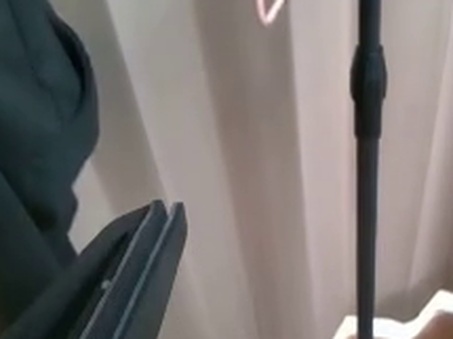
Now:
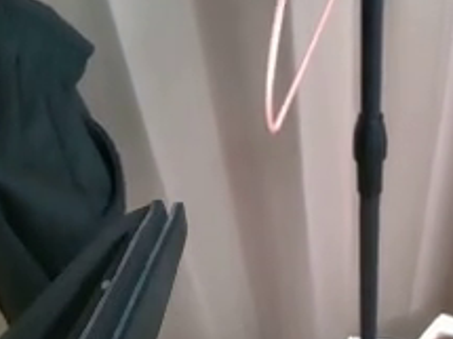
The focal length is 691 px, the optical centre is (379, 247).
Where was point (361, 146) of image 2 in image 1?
[359, 86]
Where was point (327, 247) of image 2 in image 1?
[323, 215]
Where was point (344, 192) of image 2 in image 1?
[340, 157]
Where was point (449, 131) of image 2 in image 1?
[450, 92]
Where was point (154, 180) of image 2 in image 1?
[141, 136]
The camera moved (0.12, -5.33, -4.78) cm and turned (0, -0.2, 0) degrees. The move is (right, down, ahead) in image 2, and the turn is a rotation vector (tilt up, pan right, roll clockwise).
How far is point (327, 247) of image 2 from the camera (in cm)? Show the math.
Match in image 1: (323, 215)
Lens distortion: small
Corrected for the turn = (323, 215) rotated by (0, 0.2, 0) degrees = (325, 215)
Parallax in y = 215 − 247 = -32 px
Pixels from centre = 215 − 247 = -32 px
Depth = (focal length × move down − pixels from centre × move ahead) / parallax = (691 × (-5.33) − (-32) × (-4.78)) / (-32) = (-3683.03 − 152.96) / (-32) = -3835.99 / (-32) = 119.9 cm
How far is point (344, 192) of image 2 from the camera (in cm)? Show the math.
Match in image 1: (340, 157)
Lens distortion: small
Corrected for the turn = (340, 157) rotated by (0, 0.2, 0) degrees = (342, 157)
Parallax in y = 157 − 192 = -35 px
Pixels from centre = 157 − 247 = -90 px
Depth = (focal length × move down − pixels from centre × move ahead) / parallax = (691 × (-5.33) − (-90) × (-4.78)) / (-35) = (-3683.03 − 430.2) / (-35) = -4113.23 / (-35) = 117.5 cm
